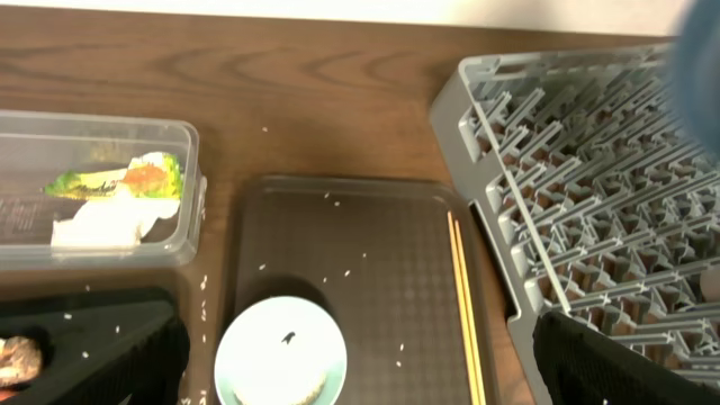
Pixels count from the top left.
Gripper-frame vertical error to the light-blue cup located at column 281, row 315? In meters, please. down 0.198
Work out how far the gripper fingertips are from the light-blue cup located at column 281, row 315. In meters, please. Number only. 0.304
